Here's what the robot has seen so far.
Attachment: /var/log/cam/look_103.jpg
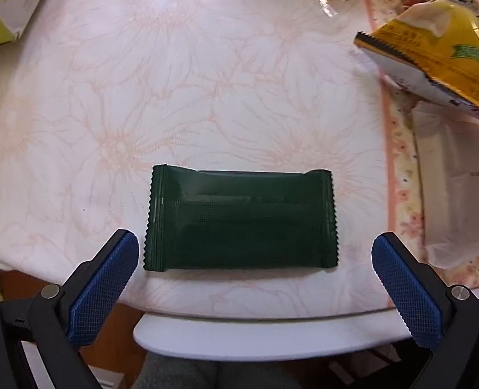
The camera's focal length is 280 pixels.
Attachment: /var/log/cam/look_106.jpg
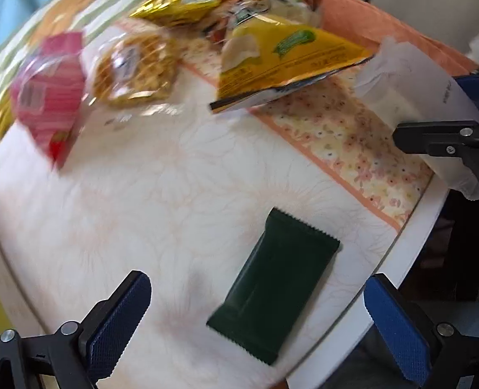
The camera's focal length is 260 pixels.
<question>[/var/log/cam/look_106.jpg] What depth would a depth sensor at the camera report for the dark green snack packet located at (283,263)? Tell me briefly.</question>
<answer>That's 173 mm.</answer>
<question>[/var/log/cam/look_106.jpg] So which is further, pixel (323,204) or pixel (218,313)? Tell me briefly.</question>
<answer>That would be pixel (323,204).</answer>
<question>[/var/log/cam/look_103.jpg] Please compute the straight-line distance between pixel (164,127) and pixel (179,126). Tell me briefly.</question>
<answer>My estimate is 9 mm.</answer>
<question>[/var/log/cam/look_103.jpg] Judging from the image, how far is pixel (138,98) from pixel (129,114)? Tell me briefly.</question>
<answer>11 mm or so.</answer>
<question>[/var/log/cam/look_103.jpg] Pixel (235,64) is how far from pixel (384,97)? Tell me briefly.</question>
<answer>104 mm or so.</answer>
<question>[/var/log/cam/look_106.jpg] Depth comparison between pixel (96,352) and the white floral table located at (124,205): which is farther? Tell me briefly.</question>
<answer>The white floral table located at (124,205) is more distant.</answer>
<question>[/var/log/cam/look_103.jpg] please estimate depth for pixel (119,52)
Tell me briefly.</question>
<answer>Estimated at 150 mm.</answer>
